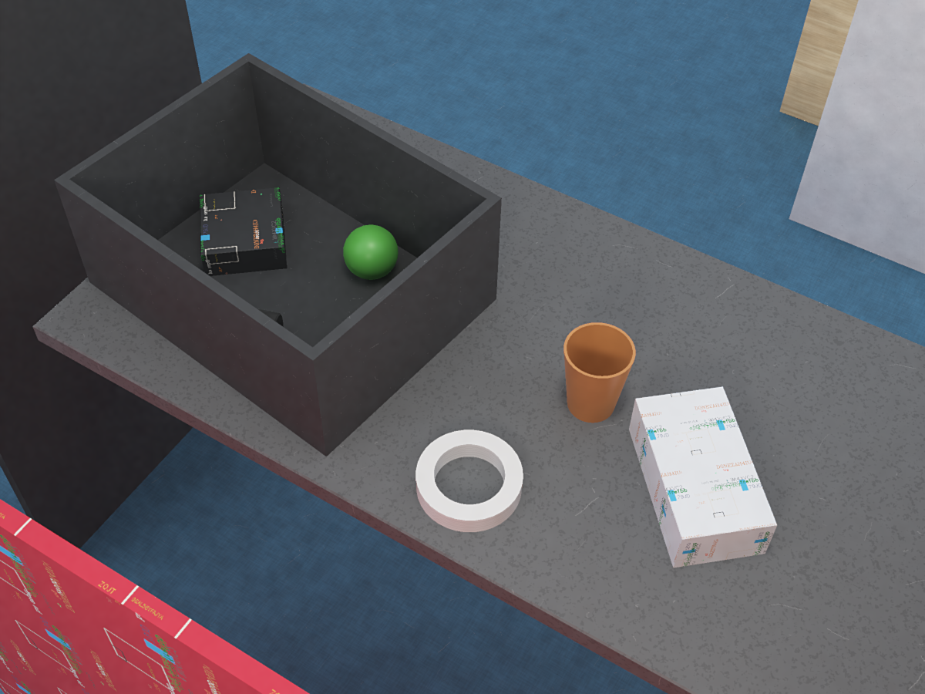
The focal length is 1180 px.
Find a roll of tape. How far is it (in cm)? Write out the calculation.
Pixel: (469, 513)
Endpoints: (416, 481), (522, 481)
Apparent size = 522 - 416 = 106 px
Physical size ≈ 11.2 cm
Distance from the camera = focal length × physical size / apparent size = 1180 × 11.2 / 106 = 124.7 cm
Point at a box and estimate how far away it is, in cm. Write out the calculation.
Pixel: (242, 231)
Endpoints: (200, 235), (284, 228)
Apparent size = √((284 - 200)² + (235 - 228)²) = 84 px
Physical size ≈ 10.2 cm
Distance from the camera = focal length × physical size / apparent size = 1180 × 10.2 / 84 = 143.3 cm
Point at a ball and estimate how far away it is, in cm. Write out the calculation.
Pixel: (370, 252)
Endpoints: (343, 252), (397, 252)
Apparent size = 397 - 343 = 54 px
Physical size ≈ 6.5 cm
Distance from the camera = focal length × physical size / apparent size = 1180 × 6.5 / 54 = 142.0 cm
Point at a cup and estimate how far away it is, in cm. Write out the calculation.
Pixel: (600, 359)
Endpoints: (599, 322), (599, 421)
Apparent size = 421 - 322 = 99 px
Physical size ≈ 11.1 cm
Distance from the camera = focal length × physical size / apparent size = 1180 × 11.1 / 99 = 132.3 cm
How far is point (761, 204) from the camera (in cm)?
269.4
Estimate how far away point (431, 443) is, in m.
1.28
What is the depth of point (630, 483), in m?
1.28
